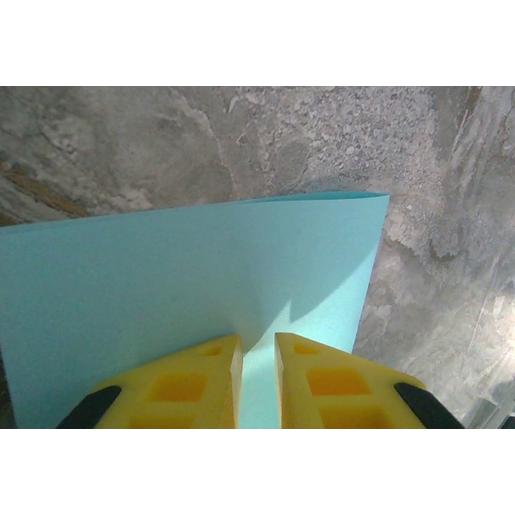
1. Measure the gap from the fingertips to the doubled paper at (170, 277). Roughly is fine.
4 cm, roughly.
